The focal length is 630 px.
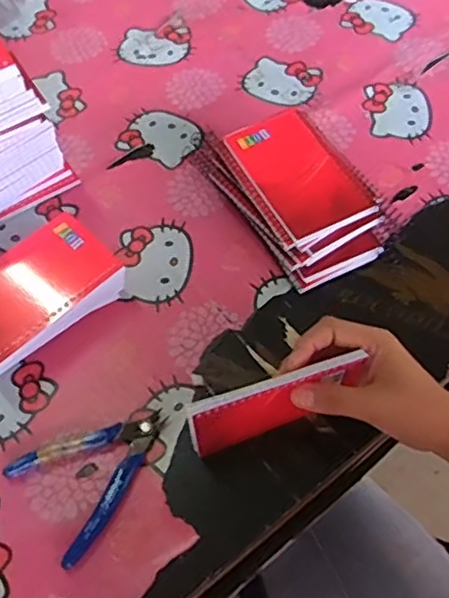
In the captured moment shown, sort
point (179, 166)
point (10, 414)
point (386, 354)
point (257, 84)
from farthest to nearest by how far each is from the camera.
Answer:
point (257, 84) > point (179, 166) > point (10, 414) > point (386, 354)

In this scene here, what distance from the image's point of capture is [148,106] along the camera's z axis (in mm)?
685

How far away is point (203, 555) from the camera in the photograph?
0.473 m

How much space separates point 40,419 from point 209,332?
0.515ft

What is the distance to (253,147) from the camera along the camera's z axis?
0.571 metres

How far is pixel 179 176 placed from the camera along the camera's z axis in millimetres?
634

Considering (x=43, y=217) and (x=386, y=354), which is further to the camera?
(x=43, y=217)

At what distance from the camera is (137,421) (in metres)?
0.512

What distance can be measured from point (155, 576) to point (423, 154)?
47.6cm

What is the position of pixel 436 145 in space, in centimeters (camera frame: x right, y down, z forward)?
(22.6, -16.4, 66.1)

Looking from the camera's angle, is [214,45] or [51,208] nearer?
[51,208]

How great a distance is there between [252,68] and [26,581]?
1.837 ft

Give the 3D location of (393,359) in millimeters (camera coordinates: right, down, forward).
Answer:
(121, 43, 455)

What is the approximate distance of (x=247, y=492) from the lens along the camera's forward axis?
1.610 ft

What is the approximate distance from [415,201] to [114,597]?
0.442 meters

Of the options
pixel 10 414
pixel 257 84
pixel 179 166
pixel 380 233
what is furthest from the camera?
pixel 257 84

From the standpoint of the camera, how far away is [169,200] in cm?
62.1

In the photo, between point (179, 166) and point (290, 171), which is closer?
point (290, 171)

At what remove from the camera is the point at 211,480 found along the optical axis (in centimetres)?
49.5

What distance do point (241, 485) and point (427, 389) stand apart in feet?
0.519

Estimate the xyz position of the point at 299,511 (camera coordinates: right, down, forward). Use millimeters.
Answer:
(57, 160, 488)

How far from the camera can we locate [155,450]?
1.646 feet

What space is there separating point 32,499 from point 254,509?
0.168m
